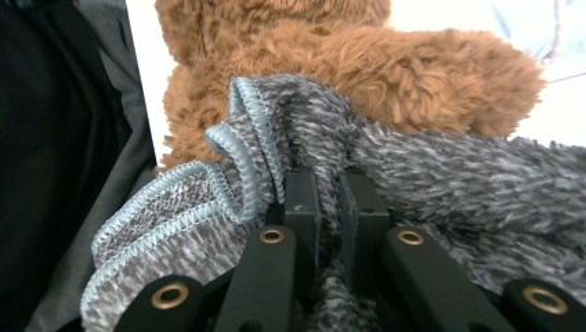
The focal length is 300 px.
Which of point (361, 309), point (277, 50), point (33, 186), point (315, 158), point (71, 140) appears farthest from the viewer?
point (71, 140)

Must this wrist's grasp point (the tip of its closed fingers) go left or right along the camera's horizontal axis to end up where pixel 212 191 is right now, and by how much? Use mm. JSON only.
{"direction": "left", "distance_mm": 36}

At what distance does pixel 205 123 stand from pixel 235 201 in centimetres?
8.6

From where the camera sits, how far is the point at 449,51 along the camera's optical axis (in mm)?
116

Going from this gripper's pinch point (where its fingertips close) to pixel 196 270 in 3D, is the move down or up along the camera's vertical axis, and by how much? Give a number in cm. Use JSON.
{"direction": "down", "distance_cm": 2.4}

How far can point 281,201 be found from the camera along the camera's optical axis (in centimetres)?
9.5

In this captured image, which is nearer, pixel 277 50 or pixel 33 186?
pixel 277 50

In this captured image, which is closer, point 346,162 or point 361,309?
point 361,309

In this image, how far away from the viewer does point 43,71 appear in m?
0.279

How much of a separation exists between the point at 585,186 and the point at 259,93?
10.1 centimetres

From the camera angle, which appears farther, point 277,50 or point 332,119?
point 277,50

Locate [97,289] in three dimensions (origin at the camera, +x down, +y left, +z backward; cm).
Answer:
(3.7, 5.8, -8.8)

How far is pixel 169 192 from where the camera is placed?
114mm

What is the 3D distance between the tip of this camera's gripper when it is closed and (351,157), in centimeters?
1.7

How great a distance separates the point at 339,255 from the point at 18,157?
11.40 inches

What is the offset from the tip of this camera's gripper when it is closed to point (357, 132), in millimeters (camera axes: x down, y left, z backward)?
(-20, -17, -8)

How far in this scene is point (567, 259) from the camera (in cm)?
8.5

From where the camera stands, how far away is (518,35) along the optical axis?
248 millimetres

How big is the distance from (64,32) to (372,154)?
38.8 cm

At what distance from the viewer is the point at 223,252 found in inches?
3.57

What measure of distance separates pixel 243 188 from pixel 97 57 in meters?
0.346

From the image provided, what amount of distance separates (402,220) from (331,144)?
3.6cm

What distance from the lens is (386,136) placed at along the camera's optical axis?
0.379 feet

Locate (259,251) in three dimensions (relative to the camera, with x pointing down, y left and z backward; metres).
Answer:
(0.018, 0.007, -0.065)

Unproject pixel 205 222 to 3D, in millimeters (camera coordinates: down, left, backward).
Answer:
(18, 27, -94)

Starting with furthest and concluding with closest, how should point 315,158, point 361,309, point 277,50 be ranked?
point 277,50, point 315,158, point 361,309

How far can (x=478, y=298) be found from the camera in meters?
0.052
